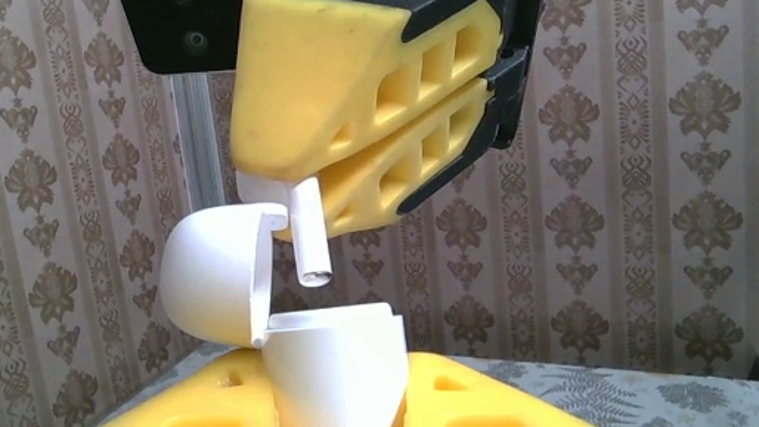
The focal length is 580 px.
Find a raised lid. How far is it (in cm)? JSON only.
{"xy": [207, 277], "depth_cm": 7.7}
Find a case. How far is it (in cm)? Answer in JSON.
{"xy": [334, 410], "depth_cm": 7.1}
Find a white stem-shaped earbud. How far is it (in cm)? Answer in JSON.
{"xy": [309, 240], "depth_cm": 10.1}
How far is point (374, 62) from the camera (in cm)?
10.3
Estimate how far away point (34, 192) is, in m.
0.659
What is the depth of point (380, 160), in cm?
12.0
